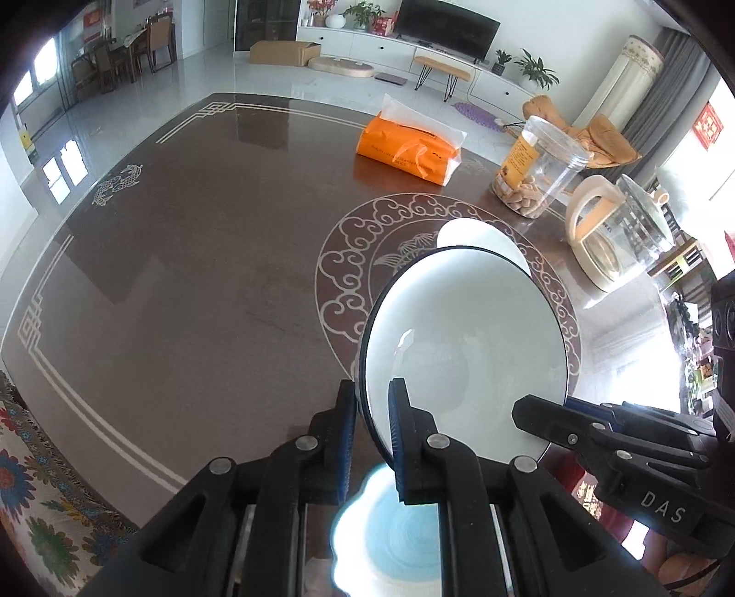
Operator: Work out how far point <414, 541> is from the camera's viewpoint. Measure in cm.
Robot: Somewhere near 18.2 cm.
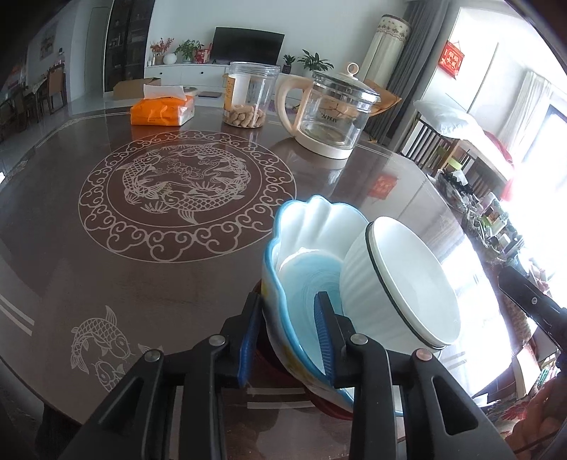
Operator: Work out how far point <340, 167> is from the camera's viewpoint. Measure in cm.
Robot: Somewhere near 43.8 cm.
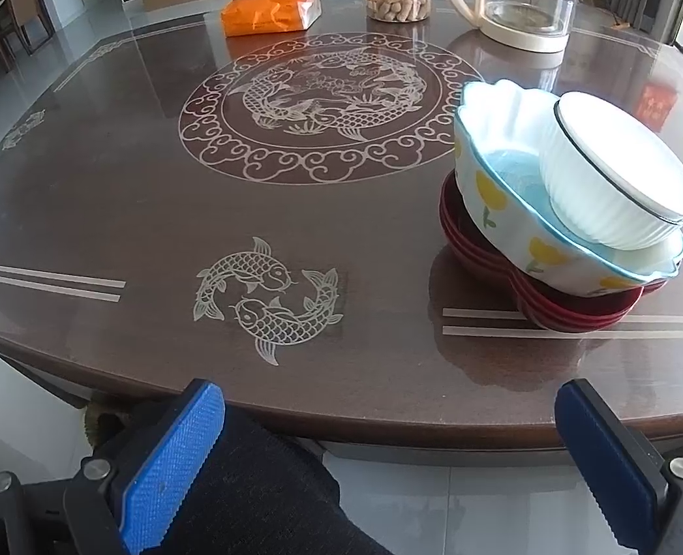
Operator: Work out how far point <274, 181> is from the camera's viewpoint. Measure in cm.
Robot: Somewhere near 35.0 cm.
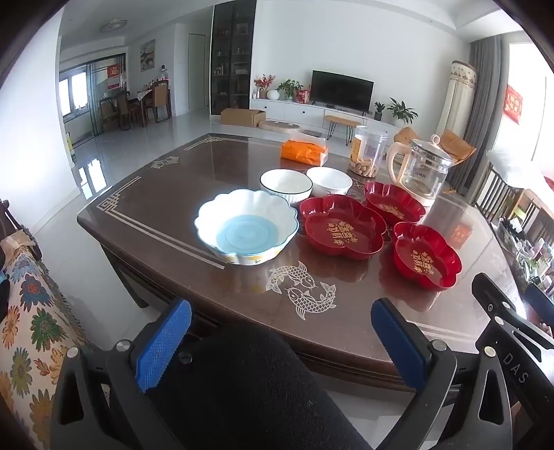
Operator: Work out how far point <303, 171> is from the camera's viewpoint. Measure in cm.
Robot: Somewhere near 62.7 cm.
